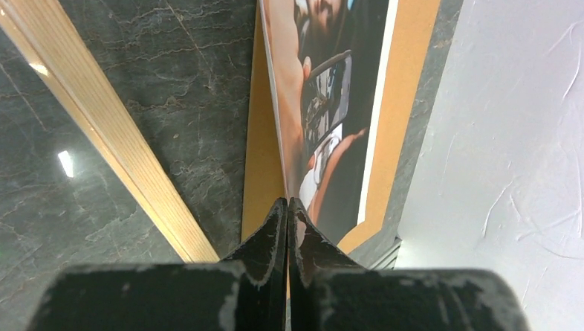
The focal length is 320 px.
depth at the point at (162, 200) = 19 centimetres
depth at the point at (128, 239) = 20 centimetres
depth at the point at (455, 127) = 56 centimetres
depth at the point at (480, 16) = 50 centimetres
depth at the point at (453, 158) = 57 centimetres
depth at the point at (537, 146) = 49 centimetres
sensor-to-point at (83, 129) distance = 15 centimetres
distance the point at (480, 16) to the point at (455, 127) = 18 centimetres
